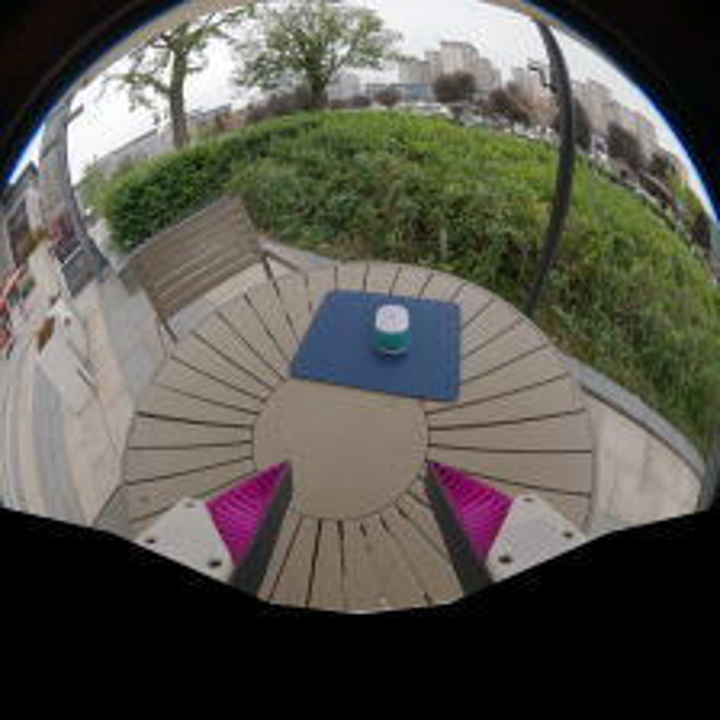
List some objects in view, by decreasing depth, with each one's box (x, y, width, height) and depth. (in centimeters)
brown slatted chair: [129, 196, 170, 148]; 83.5 cm
blue placemat: [289, 289, 171, 113]; 46.0 cm
teal and white cup: [373, 305, 38, 49]; 41.5 cm

